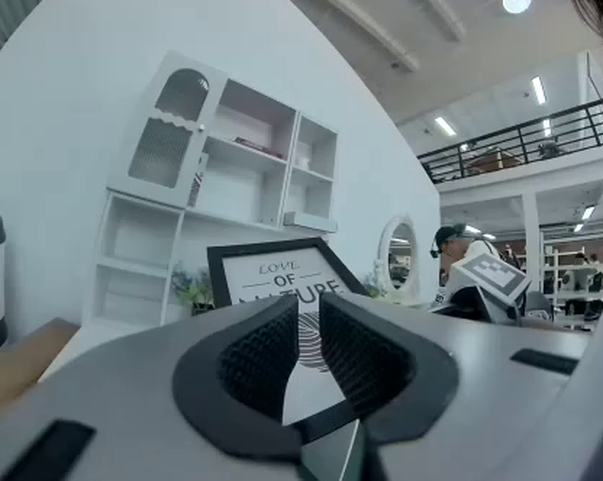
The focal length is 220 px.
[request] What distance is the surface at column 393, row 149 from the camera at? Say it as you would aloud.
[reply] One hundred eighty-seven centimetres
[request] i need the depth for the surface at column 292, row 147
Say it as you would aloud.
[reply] One hundred one centimetres
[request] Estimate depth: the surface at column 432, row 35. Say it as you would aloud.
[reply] Three hundred eighteen centimetres
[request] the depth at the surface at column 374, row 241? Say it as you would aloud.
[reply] One hundred sixty-eight centimetres
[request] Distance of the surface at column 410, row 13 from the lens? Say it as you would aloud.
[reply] Two hundred eighty-six centimetres
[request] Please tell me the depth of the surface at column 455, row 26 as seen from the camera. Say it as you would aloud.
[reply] Two hundred seventy-nine centimetres
